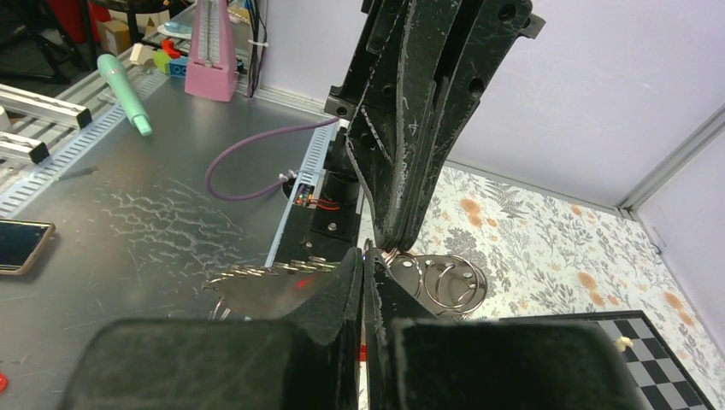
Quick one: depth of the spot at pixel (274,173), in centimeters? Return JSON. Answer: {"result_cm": 67.8}
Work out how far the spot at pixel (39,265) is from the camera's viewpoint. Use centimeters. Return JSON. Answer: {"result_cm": 45.5}
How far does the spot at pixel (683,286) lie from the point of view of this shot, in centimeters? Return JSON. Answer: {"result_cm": 79.6}
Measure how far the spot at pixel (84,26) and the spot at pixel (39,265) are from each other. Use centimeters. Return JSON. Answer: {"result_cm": 214.2}
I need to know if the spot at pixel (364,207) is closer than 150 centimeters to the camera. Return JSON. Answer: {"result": true}
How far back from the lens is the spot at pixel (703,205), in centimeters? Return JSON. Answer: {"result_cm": 80.8}
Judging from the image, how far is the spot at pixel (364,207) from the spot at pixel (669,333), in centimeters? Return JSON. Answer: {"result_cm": 60.9}
